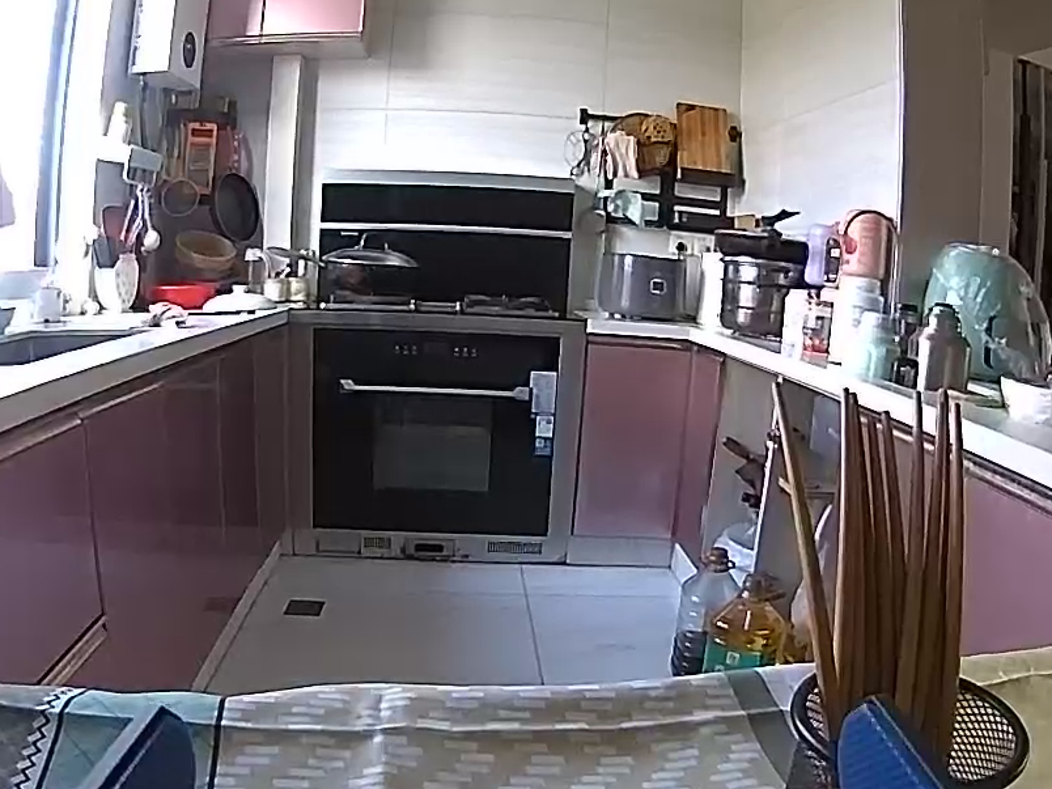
Input: How wide is the oven at pixel (441, 432) from the gripper's point of view?
Output: Around 2.7 ft across.
